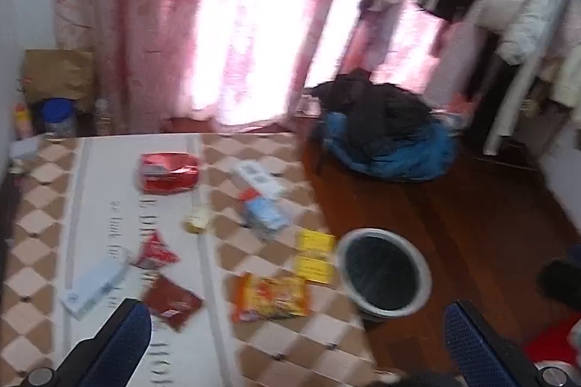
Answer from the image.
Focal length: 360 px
Am I right that the crushed red can @ (163, 171) is wider than 20 cm? Return a boolean.
Answer:
false
Let me know the depth of the crinkled red snack wrapper @ (156, 255). Use cm. Round it. Answer in a sentence.
Answer:
The estimated depth of the crinkled red snack wrapper @ (156, 255) from the camera is 51 cm.
